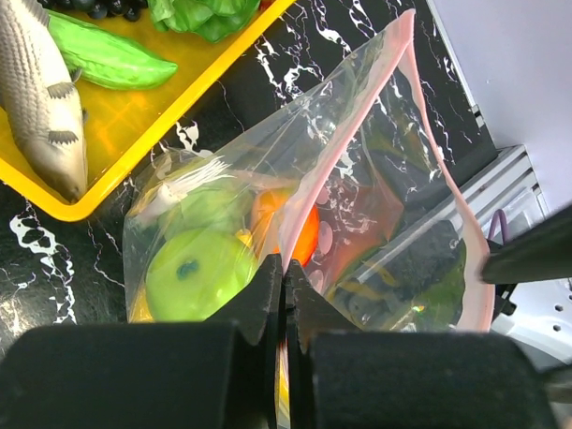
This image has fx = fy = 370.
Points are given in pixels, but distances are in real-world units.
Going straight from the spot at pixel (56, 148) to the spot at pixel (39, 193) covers four centimetres.
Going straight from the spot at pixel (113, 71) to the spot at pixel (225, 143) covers twelve centimetres.
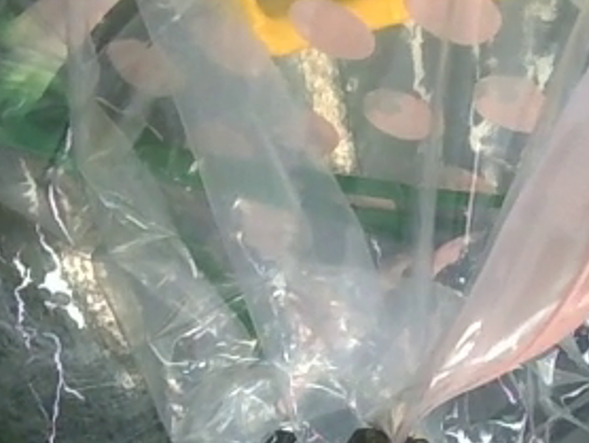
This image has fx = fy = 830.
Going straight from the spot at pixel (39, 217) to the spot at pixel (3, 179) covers two centimetres.
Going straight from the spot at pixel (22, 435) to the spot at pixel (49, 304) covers six centimetres.
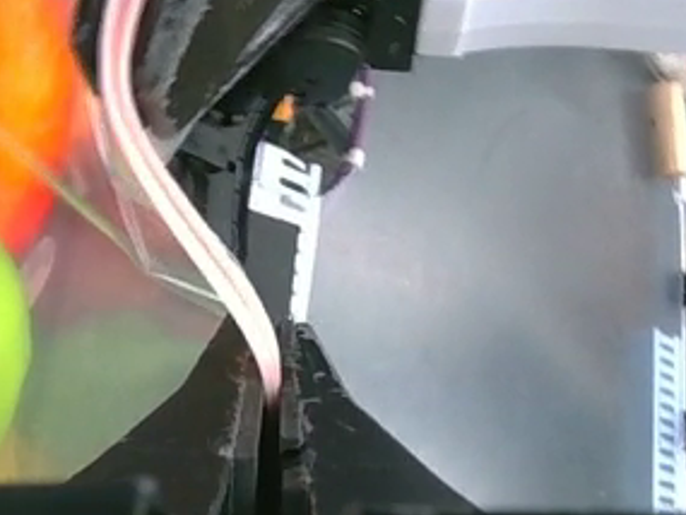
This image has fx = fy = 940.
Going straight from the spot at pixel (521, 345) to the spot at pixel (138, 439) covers fifty-one centimetres.
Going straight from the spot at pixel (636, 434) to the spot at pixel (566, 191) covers seventeen centimetres.
